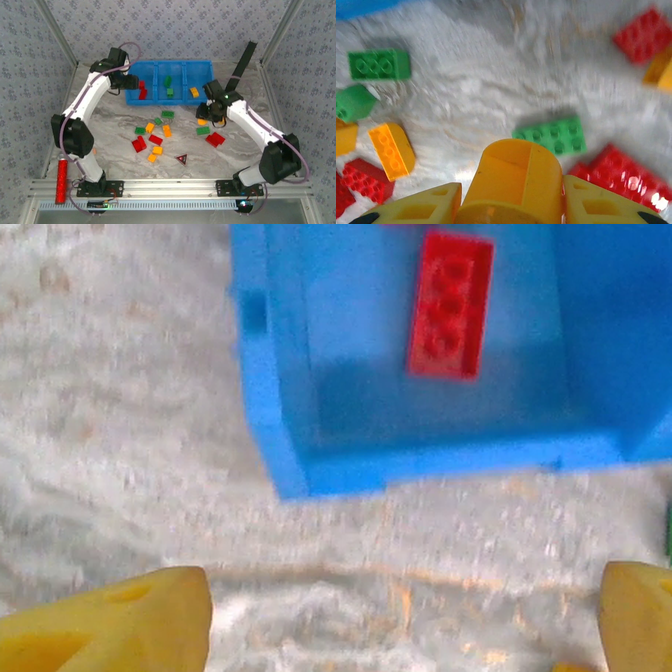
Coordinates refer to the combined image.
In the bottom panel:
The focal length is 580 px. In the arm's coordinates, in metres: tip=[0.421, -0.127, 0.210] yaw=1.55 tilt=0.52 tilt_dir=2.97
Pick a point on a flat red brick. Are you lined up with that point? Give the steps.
Flat red brick: at (449, 304)
Where the gripper would land: (373, 490)
Error right in the picture: about 0.036 m
Error up in the picture: about 0.082 m
Picture right, in the arm's axes = (cos(yaw), sin(yaw)) = (cos(1.55), sin(1.55)) = (0.021, 1.000)
Picture up, in the arm's axes = (-sin(yaw), cos(yaw)) = (-1.000, 0.021)
Move = error right * picture right + error up * picture up = 0.036 * (0.021, 1.000) + 0.082 * (-1.000, 0.021) = (-0.081, 0.038) m
Goal = tip + move = (0.421, -0.127) + (-0.081, 0.038) = (0.340, -0.089) m
Length of the move = sqrt((-0.081)^2 + 0.038^2) = 0.089 m
Lined up (within 0.02 m)? 0.089 >= 0.02, so no
